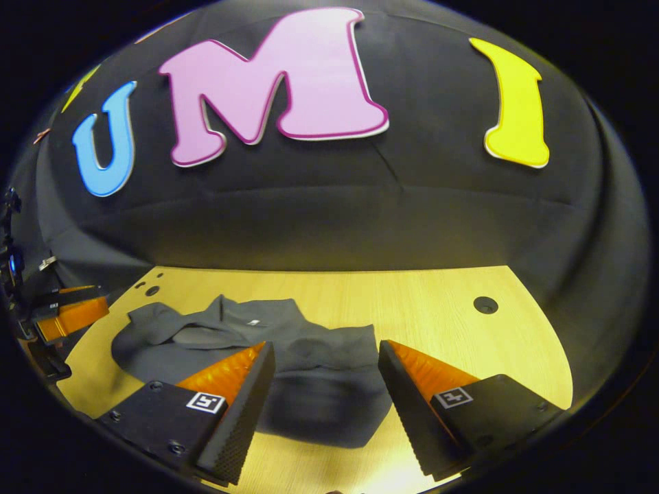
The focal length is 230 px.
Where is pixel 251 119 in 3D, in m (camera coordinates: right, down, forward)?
(-0.111, -0.214, 0.259)

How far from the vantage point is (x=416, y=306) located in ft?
1.231

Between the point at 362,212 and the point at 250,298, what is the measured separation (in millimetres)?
314

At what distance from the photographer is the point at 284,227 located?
1.342ft

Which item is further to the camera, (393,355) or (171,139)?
(171,139)

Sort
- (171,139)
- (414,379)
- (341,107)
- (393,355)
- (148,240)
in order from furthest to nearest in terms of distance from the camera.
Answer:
(148,240), (171,139), (341,107), (393,355), (414,379)

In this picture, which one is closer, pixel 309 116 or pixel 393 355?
pixel 393 355

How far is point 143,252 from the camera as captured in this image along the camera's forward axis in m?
0.531

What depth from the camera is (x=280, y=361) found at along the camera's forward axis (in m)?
0.276

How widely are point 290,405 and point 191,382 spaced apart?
19.8cm

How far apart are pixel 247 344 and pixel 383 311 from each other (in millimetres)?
248

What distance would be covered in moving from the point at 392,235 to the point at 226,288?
0.406 m

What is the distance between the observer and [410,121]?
0.245 metres

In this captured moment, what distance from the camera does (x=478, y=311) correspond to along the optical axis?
1.075 feet

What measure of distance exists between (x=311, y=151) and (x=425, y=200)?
7.84 inches

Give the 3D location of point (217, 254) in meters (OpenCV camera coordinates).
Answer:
(-0.279, 0.021, 0.498)

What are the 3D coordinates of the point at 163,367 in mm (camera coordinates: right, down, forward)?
(-301, 248, 254)

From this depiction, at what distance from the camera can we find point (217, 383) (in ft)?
0.265

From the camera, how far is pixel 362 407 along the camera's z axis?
0.637ft

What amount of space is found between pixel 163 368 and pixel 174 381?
0.048 metres

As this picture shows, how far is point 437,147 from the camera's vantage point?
0.868 ft

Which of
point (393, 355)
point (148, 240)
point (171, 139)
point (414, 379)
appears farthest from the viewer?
point (148, 240)
